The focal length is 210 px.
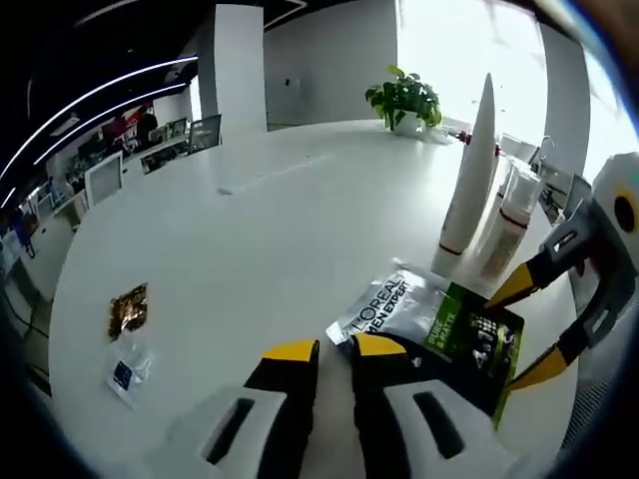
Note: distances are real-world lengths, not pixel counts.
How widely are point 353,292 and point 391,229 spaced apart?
111 mm

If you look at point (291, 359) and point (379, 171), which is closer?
point (291, 359)

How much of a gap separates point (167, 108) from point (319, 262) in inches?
215.59

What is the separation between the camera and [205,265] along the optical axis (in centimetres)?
20.3

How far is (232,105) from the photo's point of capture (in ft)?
7.043

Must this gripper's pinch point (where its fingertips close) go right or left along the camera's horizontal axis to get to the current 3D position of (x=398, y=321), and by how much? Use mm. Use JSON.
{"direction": "right", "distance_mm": 61}

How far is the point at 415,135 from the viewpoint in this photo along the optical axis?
0.835 meters

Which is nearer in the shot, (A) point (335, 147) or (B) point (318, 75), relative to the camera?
(A) point (335, 147)

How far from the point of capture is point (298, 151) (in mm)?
570

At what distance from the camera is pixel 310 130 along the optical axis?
929mm

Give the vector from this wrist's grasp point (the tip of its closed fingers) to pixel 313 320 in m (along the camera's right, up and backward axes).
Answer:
(-0.005, -0.013, -0.030)

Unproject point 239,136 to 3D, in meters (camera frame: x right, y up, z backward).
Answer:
(-1.135, 1.393, -2.441)

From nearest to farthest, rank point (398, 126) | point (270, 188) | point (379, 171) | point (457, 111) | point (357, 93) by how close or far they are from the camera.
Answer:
point (270, 188) < point (379, 171) < point (398, 126) < point (457, 111) < point (357, 93)

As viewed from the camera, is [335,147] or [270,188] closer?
[270,188]

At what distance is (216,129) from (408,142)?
178.5 centimetres

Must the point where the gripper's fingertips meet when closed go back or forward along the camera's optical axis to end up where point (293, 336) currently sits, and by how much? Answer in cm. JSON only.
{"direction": "forward", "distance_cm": 1.9}

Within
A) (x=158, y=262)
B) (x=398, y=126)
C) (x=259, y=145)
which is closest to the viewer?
(x=158, y=262)

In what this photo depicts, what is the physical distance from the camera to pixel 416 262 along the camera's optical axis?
201 millimetres

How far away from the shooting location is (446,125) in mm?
1796

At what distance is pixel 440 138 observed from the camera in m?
0.831

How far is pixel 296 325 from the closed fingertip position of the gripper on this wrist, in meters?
0.036

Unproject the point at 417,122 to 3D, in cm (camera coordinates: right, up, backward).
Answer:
(43.8, 54.3, -79.6)

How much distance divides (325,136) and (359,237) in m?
0.672

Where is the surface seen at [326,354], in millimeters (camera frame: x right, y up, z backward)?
(3, -81, -132)

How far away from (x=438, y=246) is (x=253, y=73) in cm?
315.5

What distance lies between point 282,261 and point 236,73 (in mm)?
2984

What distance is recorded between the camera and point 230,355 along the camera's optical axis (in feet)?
0.418
